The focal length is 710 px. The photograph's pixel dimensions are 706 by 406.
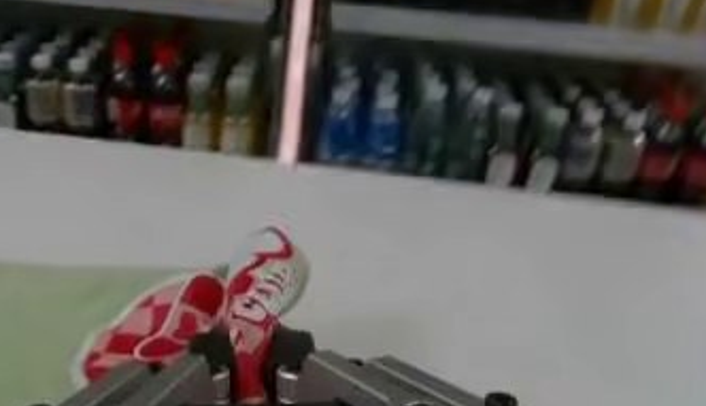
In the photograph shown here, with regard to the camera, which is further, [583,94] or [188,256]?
[583,94]

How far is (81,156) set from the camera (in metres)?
0.400

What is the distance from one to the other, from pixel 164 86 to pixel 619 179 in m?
0.822

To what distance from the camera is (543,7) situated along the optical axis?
1.220m

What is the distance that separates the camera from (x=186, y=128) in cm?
125.8

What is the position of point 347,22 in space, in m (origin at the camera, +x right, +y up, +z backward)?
(-0.013, 0.294, -1.173)

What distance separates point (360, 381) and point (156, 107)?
3.676 feet

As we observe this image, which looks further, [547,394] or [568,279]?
[568,279]

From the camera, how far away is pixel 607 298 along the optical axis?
34.7cm

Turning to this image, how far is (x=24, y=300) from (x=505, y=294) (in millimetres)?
214

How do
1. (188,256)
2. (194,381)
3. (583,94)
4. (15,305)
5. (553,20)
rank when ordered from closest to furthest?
(194,381), (15,305), (188,256), (553,20), (583,94)

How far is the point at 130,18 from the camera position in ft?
4.514

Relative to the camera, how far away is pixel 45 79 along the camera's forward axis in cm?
121.5

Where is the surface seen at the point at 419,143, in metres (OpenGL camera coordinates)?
(0.113, 0.104, -1.281)

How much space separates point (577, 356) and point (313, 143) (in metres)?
1.006

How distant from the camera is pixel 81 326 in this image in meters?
0.270

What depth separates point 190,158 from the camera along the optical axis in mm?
417

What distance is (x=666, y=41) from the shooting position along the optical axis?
4.013 feet

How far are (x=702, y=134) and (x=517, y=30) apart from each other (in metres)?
0.390

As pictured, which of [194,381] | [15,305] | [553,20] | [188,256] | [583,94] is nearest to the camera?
[194,381]

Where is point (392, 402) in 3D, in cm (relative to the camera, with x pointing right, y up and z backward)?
(1.0, -5.2, -18.3)

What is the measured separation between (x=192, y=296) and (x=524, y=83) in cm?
125.7

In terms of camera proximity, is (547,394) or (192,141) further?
(192,141)
